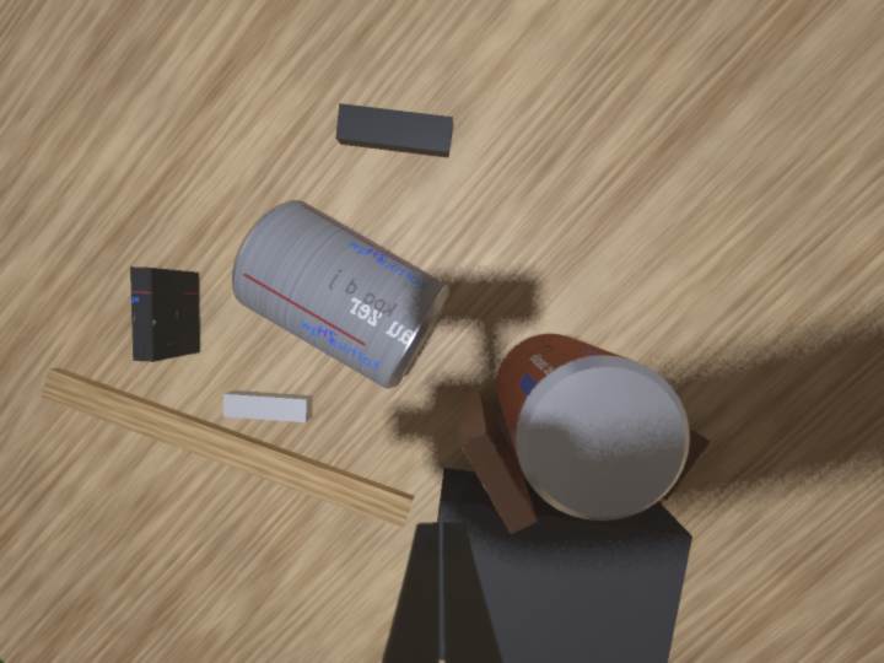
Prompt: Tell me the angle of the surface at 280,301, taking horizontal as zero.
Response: ~26 deg

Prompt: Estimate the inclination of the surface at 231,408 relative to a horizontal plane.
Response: ~0 deg

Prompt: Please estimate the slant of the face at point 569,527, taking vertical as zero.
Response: ~90 deg

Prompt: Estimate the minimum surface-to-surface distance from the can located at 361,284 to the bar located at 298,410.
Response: ~5 cm

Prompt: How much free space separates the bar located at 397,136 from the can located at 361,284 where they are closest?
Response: ~5 cm

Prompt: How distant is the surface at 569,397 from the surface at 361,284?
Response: ~12 cm

